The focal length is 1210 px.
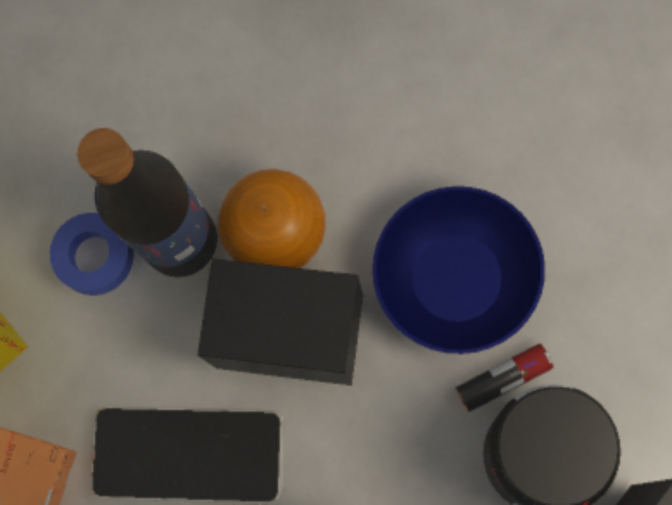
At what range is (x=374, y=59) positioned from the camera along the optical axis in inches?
37.51

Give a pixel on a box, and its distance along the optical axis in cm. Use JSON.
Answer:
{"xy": [11, 490], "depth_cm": 87.0}

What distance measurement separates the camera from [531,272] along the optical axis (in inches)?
34.80

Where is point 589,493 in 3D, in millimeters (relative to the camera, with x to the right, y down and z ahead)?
(158, 150, 757)

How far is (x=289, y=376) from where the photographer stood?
889mm

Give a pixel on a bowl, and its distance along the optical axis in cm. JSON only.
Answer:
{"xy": [458, 270], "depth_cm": 90.8}

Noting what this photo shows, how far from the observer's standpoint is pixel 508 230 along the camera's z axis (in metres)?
0.896

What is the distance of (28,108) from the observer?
38.01 inches

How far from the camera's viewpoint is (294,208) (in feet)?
2.821

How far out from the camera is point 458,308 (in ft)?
2.959

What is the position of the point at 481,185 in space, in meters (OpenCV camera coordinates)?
(0.110, -0.051, 0.925)

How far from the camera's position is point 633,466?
2.863ft
